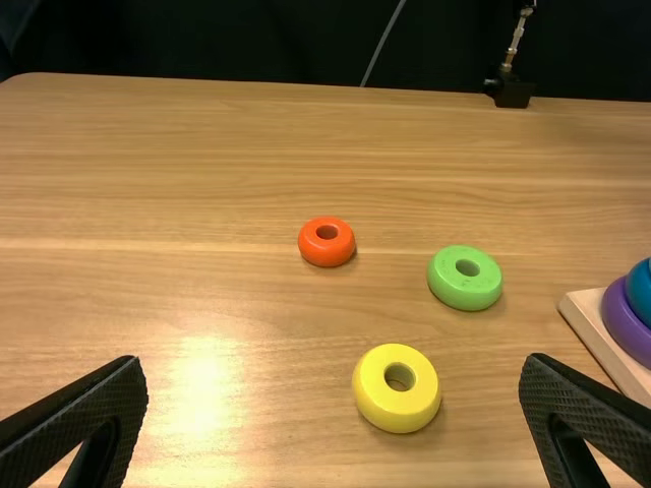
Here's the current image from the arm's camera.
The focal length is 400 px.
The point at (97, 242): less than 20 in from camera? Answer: yes
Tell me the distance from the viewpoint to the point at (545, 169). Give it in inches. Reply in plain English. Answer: The depth of the point at (545, 169) is 17.1 in.
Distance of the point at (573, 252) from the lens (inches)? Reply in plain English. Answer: The point at (573, 252) has a depth from the camera of 13.0 in.
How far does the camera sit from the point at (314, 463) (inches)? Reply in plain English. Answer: The distance from the camera to the point at (314, 463) is 7.8 in.
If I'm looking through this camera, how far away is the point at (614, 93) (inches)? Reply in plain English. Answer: The camera sees the point at (614, 93) at a depth of 27.0 in.
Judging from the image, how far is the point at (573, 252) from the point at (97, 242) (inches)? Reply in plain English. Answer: distance from the point at (573, 252) to the point at (97, 242) is roughly 15.1 in
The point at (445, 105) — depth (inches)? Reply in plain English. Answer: The estimated depth of the point at (445, 105) from the camera is 21.6 in.
